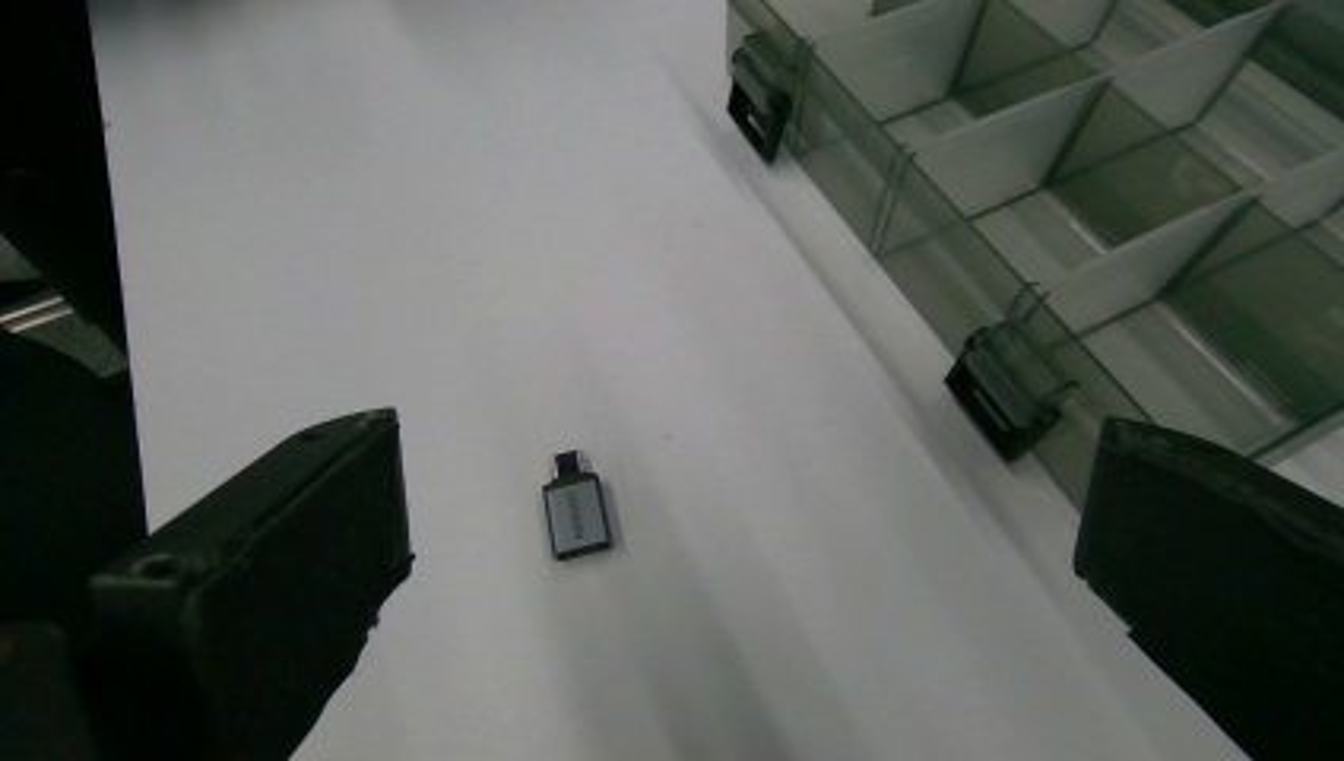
Q: Find the distance between the small dark USB stick and the camera. Tell me briefly.
A: Roughly 0.168 m.
Q: Do you know how wide the small dark USB stick is? Tell me briefly.
A: Maybe 0.013 m.
